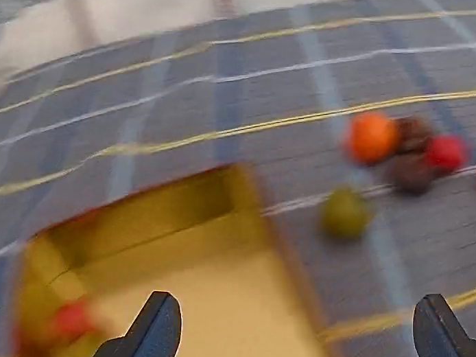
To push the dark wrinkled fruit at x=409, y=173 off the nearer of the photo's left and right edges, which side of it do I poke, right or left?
left
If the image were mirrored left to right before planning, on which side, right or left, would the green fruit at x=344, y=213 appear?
left
